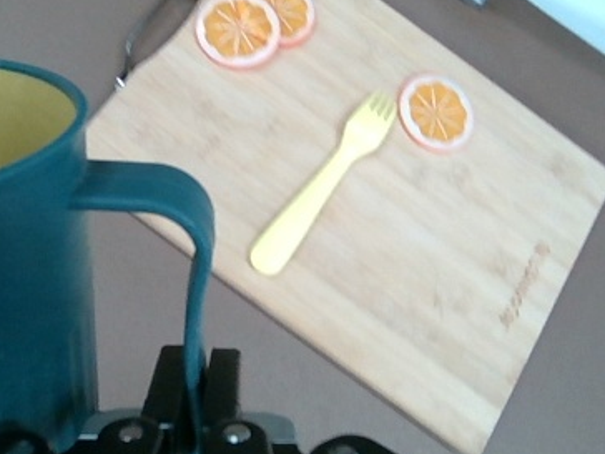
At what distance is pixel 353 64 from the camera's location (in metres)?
0.462

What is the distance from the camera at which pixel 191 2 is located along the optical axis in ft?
1.462

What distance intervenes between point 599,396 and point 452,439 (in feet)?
0.416

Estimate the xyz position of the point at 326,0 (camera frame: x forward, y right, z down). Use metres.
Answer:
(0.465, 0.018, -0.167)

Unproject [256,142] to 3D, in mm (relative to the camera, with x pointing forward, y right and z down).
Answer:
(430, -31, -58)

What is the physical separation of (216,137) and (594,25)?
35.4 cm

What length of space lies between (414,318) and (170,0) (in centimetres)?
27.8

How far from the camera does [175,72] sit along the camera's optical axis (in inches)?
16.64

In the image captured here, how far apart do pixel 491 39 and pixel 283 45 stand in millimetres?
180

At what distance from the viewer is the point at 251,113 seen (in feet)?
1.421

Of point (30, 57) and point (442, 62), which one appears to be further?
point (442, 62)

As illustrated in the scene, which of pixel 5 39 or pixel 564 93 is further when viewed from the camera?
pixel 564 93

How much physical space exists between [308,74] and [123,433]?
362mm

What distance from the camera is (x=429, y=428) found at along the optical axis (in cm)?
43.4

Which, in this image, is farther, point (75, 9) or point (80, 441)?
point (75, 9)

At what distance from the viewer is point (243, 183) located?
1.388 feet

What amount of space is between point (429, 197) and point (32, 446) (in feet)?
1.231

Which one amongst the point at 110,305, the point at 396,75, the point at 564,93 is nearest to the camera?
the point at 110,305

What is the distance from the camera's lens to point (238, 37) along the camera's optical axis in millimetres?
434

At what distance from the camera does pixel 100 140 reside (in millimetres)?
401

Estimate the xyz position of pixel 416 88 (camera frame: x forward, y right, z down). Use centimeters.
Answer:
(46.9, 8.2, -10.1)

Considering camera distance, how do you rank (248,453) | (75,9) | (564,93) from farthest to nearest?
(564,93) > (75,9) > (248,453)

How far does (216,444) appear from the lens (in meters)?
0.120
